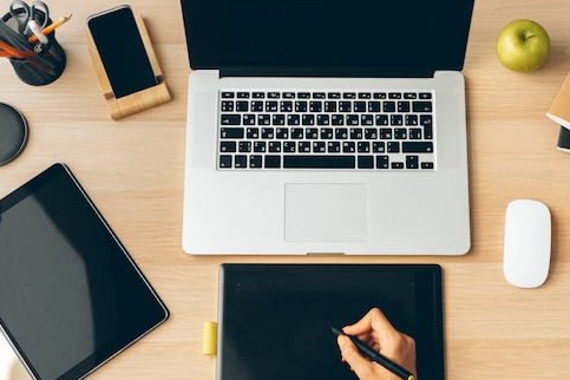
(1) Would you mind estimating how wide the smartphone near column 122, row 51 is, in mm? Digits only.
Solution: 60
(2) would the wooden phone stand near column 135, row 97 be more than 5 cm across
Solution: yes
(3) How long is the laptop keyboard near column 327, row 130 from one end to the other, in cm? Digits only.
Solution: 26.8
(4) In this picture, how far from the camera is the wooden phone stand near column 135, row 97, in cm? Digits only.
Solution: 129.4
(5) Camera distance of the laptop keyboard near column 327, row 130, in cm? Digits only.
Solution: 127.7
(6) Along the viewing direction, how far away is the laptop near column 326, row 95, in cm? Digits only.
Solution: 128.6
